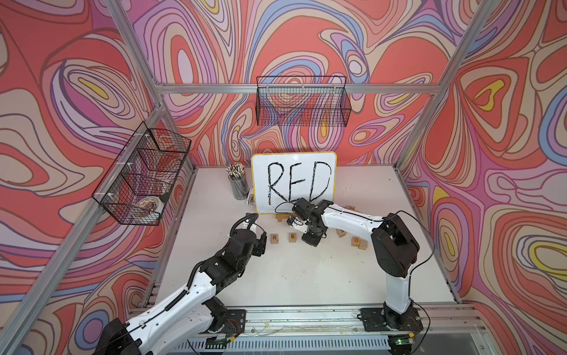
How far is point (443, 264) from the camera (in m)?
0.926
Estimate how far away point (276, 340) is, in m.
0.716
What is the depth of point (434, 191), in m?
0.974
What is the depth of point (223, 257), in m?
0.610
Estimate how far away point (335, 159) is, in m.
0.880
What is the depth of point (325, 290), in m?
0.816
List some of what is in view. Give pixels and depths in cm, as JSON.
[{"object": "wooden block letter R", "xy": [274, 238], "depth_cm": 91.8}, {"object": "cup of pencils", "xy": [236, 172], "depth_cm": 94.7}, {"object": "aluminium base rail", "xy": [228, 329], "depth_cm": 72.9}]
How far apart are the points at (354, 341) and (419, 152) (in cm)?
89.2
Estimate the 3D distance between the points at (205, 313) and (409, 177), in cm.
113.8
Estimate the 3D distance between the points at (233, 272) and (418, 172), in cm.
100.0
